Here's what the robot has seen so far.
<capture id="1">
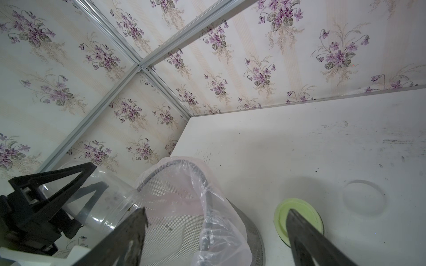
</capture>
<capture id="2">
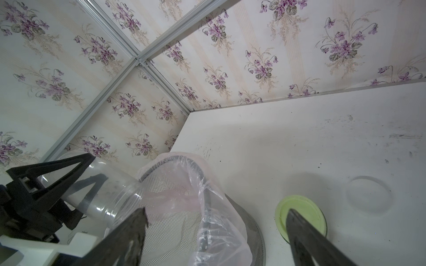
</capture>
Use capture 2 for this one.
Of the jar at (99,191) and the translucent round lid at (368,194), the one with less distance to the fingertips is the jar.
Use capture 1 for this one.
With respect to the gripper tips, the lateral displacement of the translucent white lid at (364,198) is 32.3 cm to the right.
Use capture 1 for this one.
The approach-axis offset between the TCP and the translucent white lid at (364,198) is 17.0 cm.
